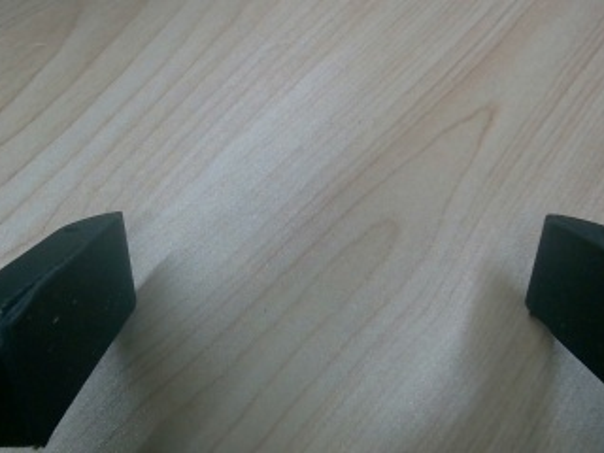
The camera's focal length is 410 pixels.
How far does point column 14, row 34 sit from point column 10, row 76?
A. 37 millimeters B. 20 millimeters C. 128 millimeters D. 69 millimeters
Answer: B. 20 millimeters
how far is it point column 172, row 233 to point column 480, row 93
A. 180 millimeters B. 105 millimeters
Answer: B. 105 millimeters
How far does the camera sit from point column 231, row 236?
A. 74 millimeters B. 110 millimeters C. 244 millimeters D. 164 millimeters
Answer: B. 110 millimeters
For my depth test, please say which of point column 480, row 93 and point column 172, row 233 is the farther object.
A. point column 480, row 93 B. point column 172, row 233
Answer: A. point column 480, row 93
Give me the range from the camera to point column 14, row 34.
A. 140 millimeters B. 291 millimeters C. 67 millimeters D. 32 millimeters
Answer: A. 140 millimeters
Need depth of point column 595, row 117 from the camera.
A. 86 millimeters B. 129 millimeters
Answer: B. 129 millimeters
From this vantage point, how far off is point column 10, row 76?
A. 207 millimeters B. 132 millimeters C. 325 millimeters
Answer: B. 132 millimeters
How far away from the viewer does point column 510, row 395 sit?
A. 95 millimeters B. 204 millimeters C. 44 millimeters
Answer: A. 95 millimeters
